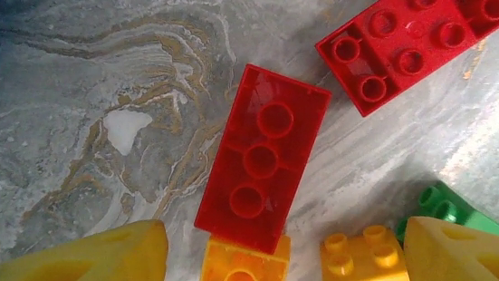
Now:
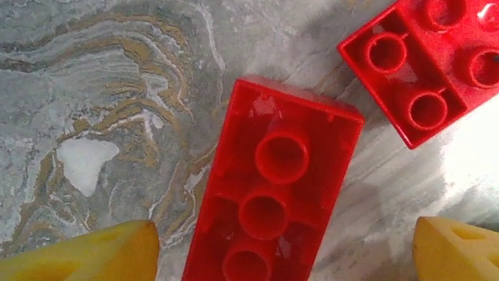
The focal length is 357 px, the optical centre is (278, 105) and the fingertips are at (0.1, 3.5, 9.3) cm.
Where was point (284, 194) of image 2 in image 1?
[275, 146]
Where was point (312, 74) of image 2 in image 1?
[298, 68]
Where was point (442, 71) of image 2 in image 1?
[384, 64]
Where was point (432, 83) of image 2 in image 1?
[377, 73]
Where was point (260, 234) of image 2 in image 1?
[257, 174]
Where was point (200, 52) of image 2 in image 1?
[218, 48]
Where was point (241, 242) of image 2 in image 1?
[243, 181]
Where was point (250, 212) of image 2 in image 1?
[251, 159]
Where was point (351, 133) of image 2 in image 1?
[323, 102]
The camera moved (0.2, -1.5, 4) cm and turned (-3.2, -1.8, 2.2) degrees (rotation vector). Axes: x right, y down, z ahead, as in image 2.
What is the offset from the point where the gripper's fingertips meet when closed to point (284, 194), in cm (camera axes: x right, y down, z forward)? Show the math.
Same point in image 1: (275, 146)
Lens distortion: small
Corrected for the turn = (275, 146) rotated by (3.2, 1.8, -2.2) degrees = (287, 126)
Parallax in y = 126 - 194 = -68 px
Pixels from centre = 126 - 105 = 21 px
Depth = (focal length * move down - pixels from centre * move ahead) / parallax = (357 * (-1.5) - 21 * 4) / (-68) = (-535.5 - 84) / (-68) = -619.5 / (-68) = 9.1 cm
Right of the camera = (x - centre x) * depth / focal length = (284 - 278) * 9.1 / 357 = 0.2 cm
Down from the camera = (y - centre y) * depth / focal length = (194 - 105) * 9.1 / 357 = 2.3 cm
From the fingertips = (right, down, depth) - fingertips = (0.2, 2.3, 9.1) - (0.1, 3.5, 9.3) = (0.1, -1.2, -0.2) cm
Between the fingers? maybe
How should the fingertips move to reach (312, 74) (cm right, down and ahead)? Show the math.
Same point in image 1: (298, 68)
Lens distortion: small
Corrected for the turn = (298, 68) rotated by (3.2, 1.8, -2.2) degrees = (308, 47)
Parallax in y = 47 - 74 = -27 px
Pixels from centre = 47 - 105 = -58 px
Depth = (focal length * move down - pixels from centre * move ahead) / parallax = (357 * (-1.5) - (-58) * 4) / (-27) = (-535.5 - (-232)) / (-27) = -303.5 / (-27) = 11.2 cm
Right of the camera = (x - centre x) * depth / focal length = (312 - 278) * 11.2 / 357 = 1.1 cm
Down from the camera = (y - centre y) * depth / focal length = (74 - 105) * 11.2 / 357 = -1.0 cm
From the fingertips = (right, down, depth) - fingertips = (1.1, -1.0, 11.2) - (0.1, 3.5, 9.3) = (1.0, -4.5, 1.9) cm
Between the fingers? no
